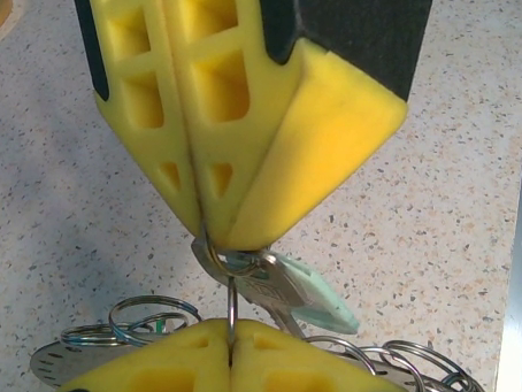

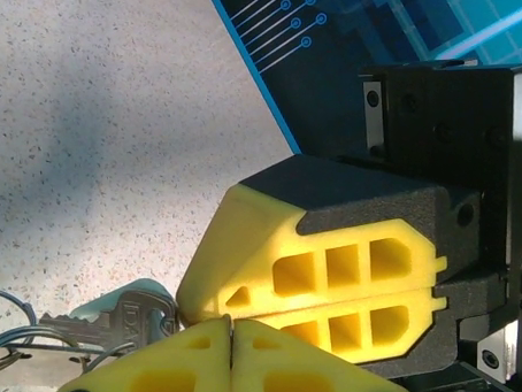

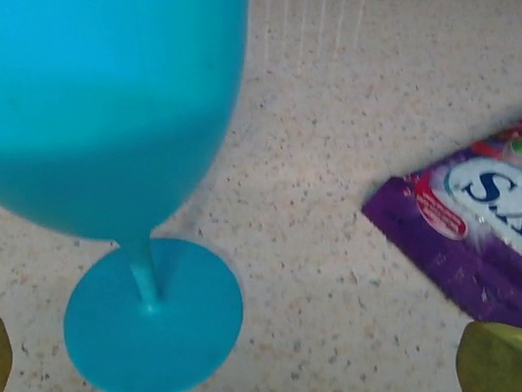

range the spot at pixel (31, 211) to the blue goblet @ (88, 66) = 1.8 inches.
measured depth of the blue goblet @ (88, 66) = 2.6 inches.
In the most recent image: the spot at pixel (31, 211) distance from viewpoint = 3.8 inches.
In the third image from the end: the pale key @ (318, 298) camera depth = 3.5 inches.
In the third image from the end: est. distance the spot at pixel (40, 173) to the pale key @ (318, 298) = 11.1 inches.
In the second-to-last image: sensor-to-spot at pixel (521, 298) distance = 5.4 inches.
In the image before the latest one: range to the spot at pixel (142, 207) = 13.9 inches.
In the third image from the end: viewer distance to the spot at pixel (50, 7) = 17.3 inches.
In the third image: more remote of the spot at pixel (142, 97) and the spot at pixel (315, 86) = The spot at pixel (315, 86).
